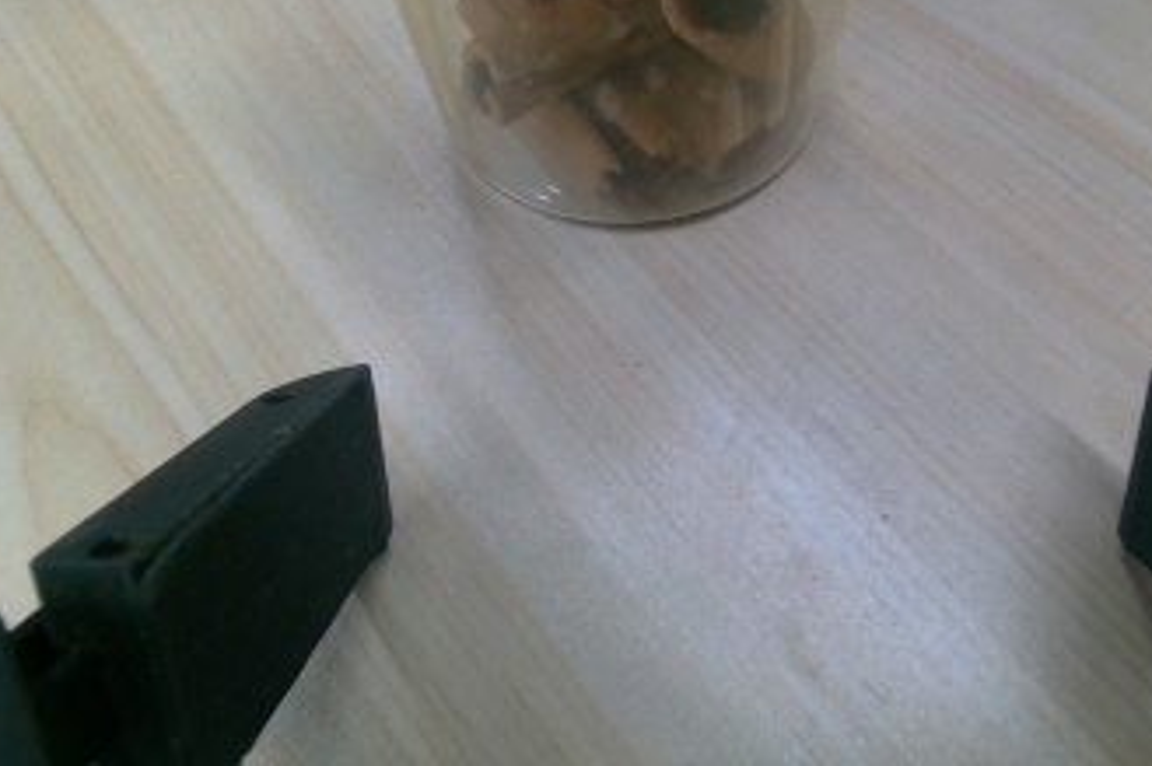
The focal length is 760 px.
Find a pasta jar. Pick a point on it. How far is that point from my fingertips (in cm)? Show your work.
Where the fingertips would meet: at (745, 390), depth: about 11.2 cm
Pasta jar: at (621, 43), depth: about 9.4 cm
Forward = object depth - fingertip depth = 9.4 - 11.2 = -1.8 cm
Right of the fingertips: about -1.7 cm
Down from the fingertips: about -4.4 cm
Total distance = sqrt(forward^2 + right^2 + down^2) = sqrt((-1.8)^2 + (-1.7)^2 + (-4.4)^2) = 5.0 cm
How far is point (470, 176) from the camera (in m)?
0.12
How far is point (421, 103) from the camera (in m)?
0.13
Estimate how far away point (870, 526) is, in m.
0.10
